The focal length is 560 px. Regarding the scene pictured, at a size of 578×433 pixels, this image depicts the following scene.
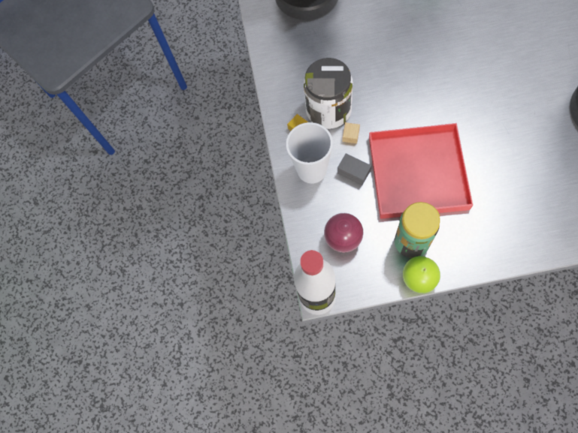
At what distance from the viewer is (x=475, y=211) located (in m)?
0.97

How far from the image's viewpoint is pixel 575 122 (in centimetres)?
100.1

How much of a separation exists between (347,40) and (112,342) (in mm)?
1315

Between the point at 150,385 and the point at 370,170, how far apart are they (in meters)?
1.21

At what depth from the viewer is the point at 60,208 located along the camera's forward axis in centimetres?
207.8

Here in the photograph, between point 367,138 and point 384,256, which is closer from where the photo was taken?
point 384,256

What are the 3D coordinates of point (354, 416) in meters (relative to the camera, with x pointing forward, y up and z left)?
(1.754, -0.625, -0.205)

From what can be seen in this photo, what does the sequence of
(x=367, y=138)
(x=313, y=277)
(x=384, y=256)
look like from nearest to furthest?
(x=313, y=277)
(x=384, y=256)
(x=367, y=138)

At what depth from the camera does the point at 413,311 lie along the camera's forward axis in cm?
184.7

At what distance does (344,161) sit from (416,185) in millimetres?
133

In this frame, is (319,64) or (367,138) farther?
(367,138)

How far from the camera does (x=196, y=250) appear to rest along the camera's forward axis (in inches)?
77.96

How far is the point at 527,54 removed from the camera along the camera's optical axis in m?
1.06

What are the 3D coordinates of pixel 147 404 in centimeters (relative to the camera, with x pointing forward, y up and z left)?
(181.6, -61.1, 45.8)

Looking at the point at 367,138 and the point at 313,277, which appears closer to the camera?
the point at 313,277

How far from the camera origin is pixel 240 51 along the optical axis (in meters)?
2.25

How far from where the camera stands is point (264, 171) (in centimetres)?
206.2

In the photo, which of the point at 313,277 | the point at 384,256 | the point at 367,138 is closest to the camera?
the point at 313,277

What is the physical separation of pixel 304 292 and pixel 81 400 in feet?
4.43

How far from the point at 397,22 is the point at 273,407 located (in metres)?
1.23

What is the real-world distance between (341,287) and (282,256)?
101.2 centimetres

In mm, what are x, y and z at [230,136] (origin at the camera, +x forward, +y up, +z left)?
(2122, 305, 222)

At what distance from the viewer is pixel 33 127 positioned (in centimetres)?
220.7
